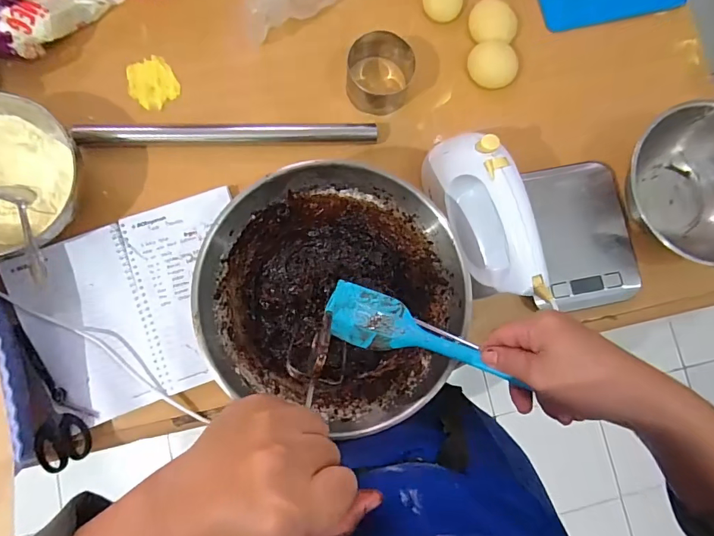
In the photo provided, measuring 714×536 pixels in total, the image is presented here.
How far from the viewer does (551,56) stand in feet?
1.858

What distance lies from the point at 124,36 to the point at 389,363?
51.7 cm

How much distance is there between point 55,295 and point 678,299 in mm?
745

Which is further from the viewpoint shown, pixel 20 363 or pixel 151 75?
pixel 151 75

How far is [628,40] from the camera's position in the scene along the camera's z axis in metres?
0.570

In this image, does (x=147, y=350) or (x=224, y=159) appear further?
(x=224, y=159)

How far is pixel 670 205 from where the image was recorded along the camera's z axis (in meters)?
0.547

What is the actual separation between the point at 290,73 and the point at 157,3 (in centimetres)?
18.2

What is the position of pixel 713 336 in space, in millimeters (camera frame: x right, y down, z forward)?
(1056, 204, 1261)

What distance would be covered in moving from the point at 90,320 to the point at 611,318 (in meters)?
0.619

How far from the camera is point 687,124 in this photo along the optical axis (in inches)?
20.01

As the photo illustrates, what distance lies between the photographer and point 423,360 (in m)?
0.449

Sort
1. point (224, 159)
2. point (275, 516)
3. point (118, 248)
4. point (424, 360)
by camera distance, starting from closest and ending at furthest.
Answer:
point (275, 516) → point (424, 360) → point (118, 248) → point (224, 159)

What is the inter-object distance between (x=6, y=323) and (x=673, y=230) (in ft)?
2.631

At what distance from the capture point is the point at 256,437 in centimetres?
21.0

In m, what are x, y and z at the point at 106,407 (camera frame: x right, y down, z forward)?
(-0.276, 0.153, 0.467)

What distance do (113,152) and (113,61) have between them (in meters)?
0.126

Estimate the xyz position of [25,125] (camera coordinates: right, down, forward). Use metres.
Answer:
(-0.373, -0.160, 0.478)

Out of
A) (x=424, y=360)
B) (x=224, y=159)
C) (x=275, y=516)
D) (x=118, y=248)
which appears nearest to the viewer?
(x=275, y=516)

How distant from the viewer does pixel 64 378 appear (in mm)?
469

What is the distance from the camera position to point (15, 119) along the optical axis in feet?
1.561

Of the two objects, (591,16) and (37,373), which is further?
(591,16)

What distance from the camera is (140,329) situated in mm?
484
